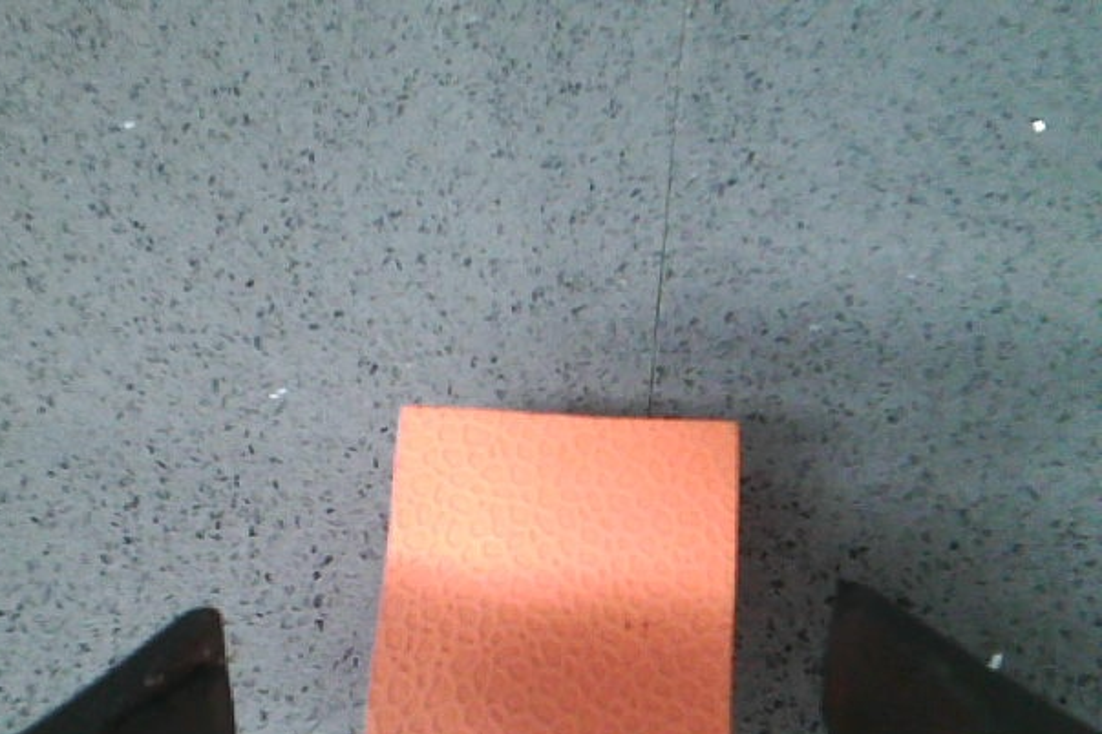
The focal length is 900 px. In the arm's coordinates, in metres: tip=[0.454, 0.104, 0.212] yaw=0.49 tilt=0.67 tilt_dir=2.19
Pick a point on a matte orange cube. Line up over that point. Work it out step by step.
Matte orange cube: at (558, 592)
Spot straight below the gripper: (554, 672)
Offset right in the picture ≈ 0.001 m
Offset up in the picture ≈ 0.013 m
Picture right, in the arm's axes = (cos(yaw), sin(yaw)) = (cos(0.49), sin(0.49)) = (0.882, 0.471)
Picture up, in the arm's axes = (-sin(yaw), cos(yaw)) = (-0.471, 0.882)
Move = offset right × picture right + offset up × picture up = 0.001 × (0.882, 0.471) + 0.013 × (-0.471, 0.882) = (-0.005, 0.012) m
Goal = tip + move = (0.454, 0.104) + (-0.005, 0.012) = (0.449, 0.116) m
Distance to move = √((-0.005)² + 0.012²) = 0.013 m
Lined up before moving (within 0.02 m)? 0.013 < 0.02, so yes
